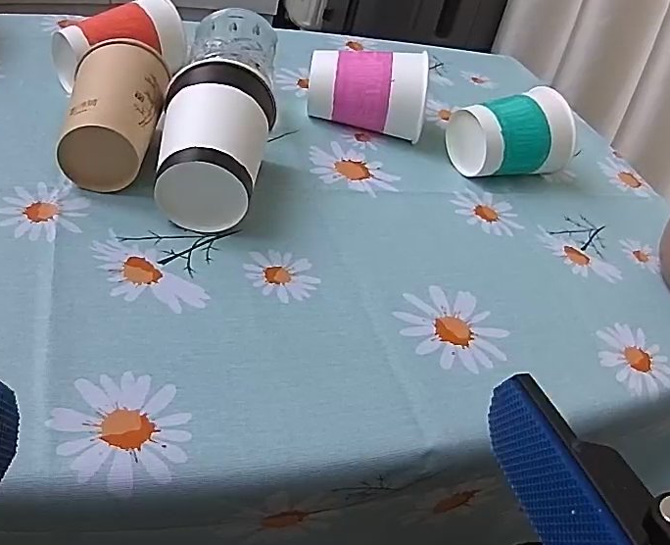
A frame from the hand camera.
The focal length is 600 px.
The surface at (554, 49) lies at a distance from the green-sleeved cup at (514, 132) of about 1009 mm.
The camera depth at the green-sleeved cup at (514, 132) is 443 mm.
The photo places the brown paper cup at (114, 120) at a depth of 320 mm.
The depth gap between the pink-sleeved cup at (368, 95) and the farther surface at (554, 49) is 836 mm.
